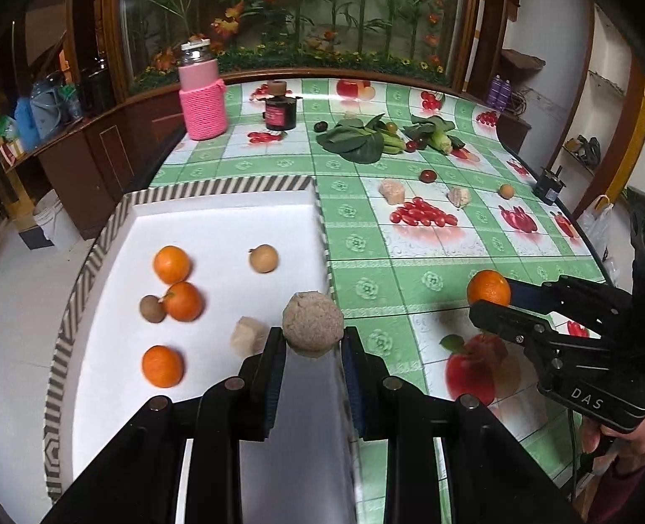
Query: How far off is the point at (126, 267) from whoever took this picture (inches)? No need to be exact.
Result: 8 inches
Query: what is distance between the point at (157, 146) and the point at (317, 230)
[inches] No need to be exact.
Result: 15 inches
Query: Going by depth from the camera, is the point at (258, 476) the nearer one relative to the point at (157, 146)? Write 1 for yes and 0 for no.
Result: 1
Query: Straight-line distance, the point at (376, 271) to the point at (126, 267) (inches)? No need to be exact.
Result: 10 inches
Query: The point at (151, 123): more than 90 inches from the lens or not? Write 1 for yes and 0 for no.
Result: 0
Query: What's the range from the camera to the point at (376, 271) (inches)? No need to be exact.
Result: 9 inches
